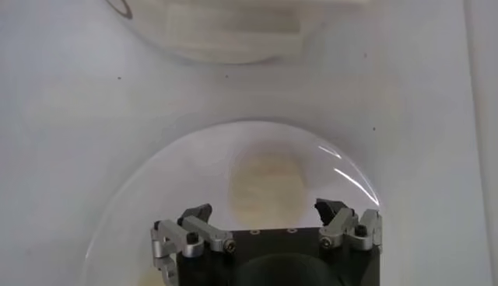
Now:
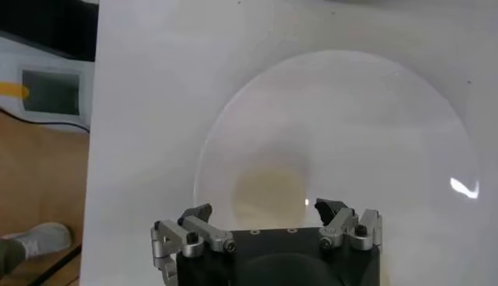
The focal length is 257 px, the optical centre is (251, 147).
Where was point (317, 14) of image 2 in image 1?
[209, 77]
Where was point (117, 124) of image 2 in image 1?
out of view
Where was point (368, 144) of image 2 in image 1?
[281, 210]
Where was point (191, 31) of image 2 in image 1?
[63, 115]
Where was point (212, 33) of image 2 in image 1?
[88, 113]
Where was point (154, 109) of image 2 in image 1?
[25, 213]
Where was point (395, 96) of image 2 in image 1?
[301, 155]
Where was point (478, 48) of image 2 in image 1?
[376, 92]
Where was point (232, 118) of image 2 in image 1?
[119, 212]
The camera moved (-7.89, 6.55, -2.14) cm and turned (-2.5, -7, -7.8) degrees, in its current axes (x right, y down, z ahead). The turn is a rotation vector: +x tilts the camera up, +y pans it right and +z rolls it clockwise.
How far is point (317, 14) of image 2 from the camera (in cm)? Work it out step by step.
Same point in image 1: (209, 77)
Lens distortion: small
Corrected for the turn = (209, 77) rotated by (2.5, 7, 7.8) degrees = (251, 63)
Parallax in x = 251 − 317 = -66 px
Pixels from centre = 251 − 251 = 0 px
Depth = (focal length × move right − pixels from centre × move ahead) / parallax = (257 × (-7.89) − 0 × (-2.14)) / (-66) = (-2027.73 − 0) / (-66) = -2027.73 / (-66) = 30.7 cm
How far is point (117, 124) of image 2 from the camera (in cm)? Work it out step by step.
Same point in image 1: out of view, so can't triangulate
Depth by eye ≈ 28.0 cm
